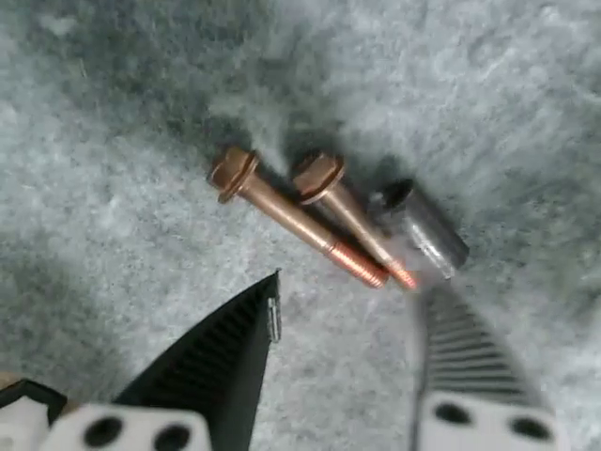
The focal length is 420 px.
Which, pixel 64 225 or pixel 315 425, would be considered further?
pixel 315 425

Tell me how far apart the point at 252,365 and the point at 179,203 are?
0.069 meters

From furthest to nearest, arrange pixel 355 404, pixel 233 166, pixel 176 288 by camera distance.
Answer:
pixel 355 404 → pixel 176 288 → pixel 233 166

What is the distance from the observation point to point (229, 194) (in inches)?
5.49

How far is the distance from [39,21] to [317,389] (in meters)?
0.164

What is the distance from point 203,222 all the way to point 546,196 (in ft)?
0.418

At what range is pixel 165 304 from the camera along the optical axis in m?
0.160

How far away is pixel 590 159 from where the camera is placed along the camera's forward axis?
156 mm

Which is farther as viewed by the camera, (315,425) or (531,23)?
(315,425)

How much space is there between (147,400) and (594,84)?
0.170m

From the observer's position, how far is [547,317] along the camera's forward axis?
17.4 centimetres

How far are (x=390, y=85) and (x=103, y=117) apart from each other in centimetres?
9.5

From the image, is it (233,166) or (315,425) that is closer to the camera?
(233,166)

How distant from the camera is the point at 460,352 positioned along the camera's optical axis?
0.312ft

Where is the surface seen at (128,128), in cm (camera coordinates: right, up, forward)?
(-5.6, 3.2, 14.0)

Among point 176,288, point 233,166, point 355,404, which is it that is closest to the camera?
point 233,166

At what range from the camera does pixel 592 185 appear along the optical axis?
6.26 inches

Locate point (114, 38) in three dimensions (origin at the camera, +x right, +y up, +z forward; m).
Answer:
(-0.057, 0.058, 0.131)

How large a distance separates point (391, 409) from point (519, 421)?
0.113 m

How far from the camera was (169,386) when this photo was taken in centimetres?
8.6

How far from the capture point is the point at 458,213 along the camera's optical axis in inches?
6.24

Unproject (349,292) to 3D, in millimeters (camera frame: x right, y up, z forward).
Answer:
(20, -26, 165)

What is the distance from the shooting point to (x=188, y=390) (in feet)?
0.283
